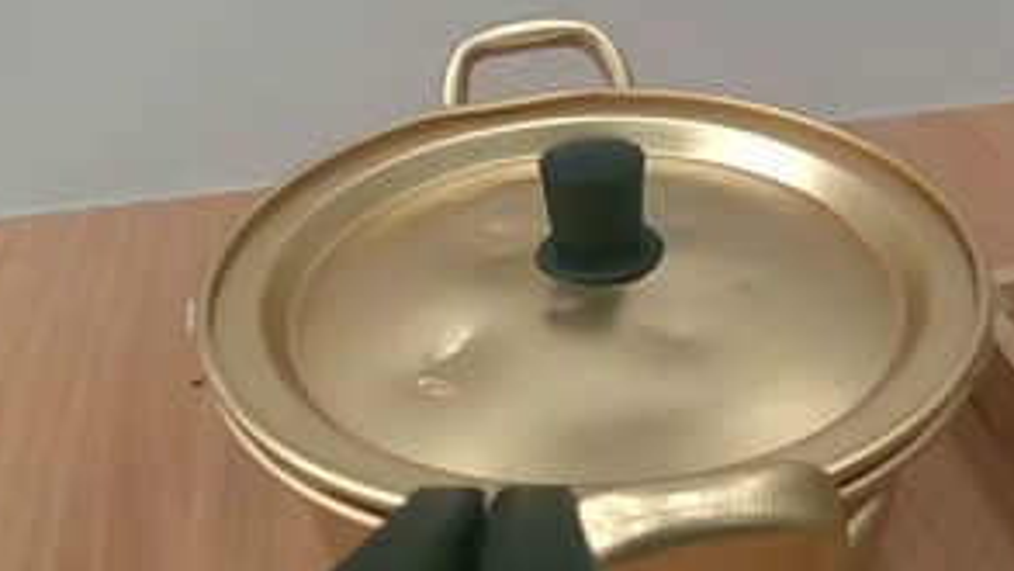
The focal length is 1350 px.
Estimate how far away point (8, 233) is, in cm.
46.3
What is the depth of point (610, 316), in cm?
27.9
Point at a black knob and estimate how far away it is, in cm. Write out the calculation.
Position in the image: (600, 247)
Edge pixels: (600, 136), (600, 285)
Span in pixels = 285 - 136 = 149 px
True span ≈ 3.2 cm
Depth = focal length × true span / span in pixels = 1350 × 3.2 / 149 = 29.0 cm
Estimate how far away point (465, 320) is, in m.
0.28
